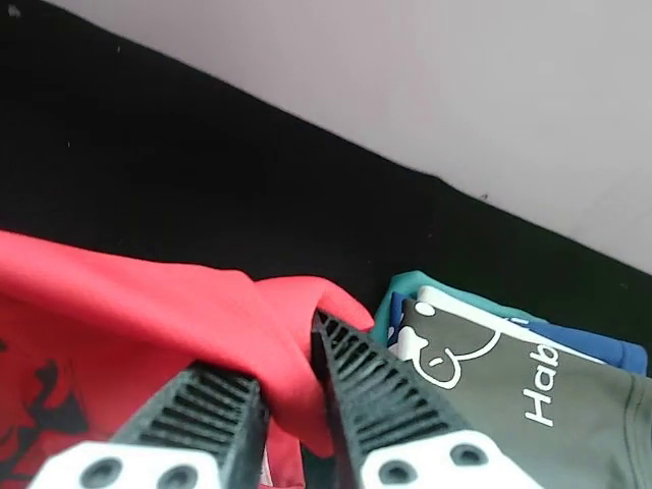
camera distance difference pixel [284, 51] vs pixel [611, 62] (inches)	2.1
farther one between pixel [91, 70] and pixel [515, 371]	pixel [91, 70]
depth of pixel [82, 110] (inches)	13.6
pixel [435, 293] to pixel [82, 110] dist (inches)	11.3
